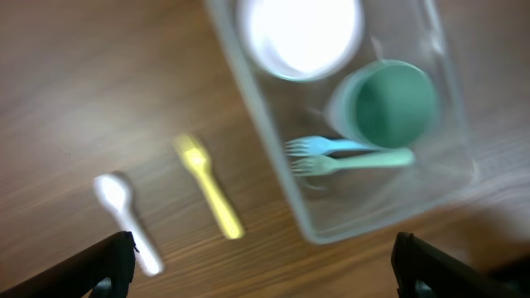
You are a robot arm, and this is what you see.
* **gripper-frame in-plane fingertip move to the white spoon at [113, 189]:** left 200 mm, down 130 mm
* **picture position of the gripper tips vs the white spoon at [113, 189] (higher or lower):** lower
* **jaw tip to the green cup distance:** 179 mm
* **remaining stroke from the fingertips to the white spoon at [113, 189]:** 220 mm
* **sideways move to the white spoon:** left 200 mm
